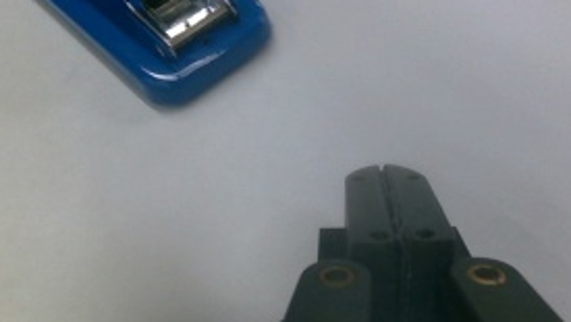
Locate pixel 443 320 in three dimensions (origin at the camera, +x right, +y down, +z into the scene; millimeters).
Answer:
(27, 28, 74)

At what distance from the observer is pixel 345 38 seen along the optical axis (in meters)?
0.158

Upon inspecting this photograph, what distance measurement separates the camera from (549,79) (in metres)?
0.147

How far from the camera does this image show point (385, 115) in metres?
0.143

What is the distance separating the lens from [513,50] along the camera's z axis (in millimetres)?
153

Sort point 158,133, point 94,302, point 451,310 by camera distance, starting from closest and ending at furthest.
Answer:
point 451,310 → point 94,302 → point 158,133

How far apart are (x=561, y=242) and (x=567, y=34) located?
81 mm

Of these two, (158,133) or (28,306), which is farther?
(158,133)

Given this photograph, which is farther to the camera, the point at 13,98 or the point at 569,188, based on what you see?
the point at 13,98

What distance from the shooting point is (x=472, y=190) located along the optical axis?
130 mm

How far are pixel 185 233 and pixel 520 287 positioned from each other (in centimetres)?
9.0

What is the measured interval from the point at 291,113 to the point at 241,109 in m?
0.016

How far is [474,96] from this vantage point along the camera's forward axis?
0.475 ft

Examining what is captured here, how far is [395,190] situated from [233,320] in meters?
0.058

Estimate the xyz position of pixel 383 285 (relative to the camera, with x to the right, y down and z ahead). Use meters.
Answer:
(0.017, 0.022, 0.076)

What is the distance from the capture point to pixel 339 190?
132mm

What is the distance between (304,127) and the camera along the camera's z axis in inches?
5.61

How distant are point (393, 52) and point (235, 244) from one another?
84mm

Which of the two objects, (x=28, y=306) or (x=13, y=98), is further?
(x=13, y=98)

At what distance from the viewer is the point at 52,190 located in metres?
0.137

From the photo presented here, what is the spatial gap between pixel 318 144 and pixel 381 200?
0.056m

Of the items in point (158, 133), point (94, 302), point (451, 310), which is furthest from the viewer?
point (158, 133)

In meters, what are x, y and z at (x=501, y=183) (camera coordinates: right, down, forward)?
(0.066, 0.007, 0.131)
